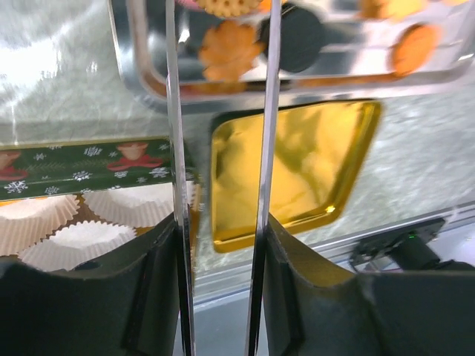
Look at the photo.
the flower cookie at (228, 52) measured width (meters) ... 0.039
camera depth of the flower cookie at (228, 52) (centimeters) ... 19.4
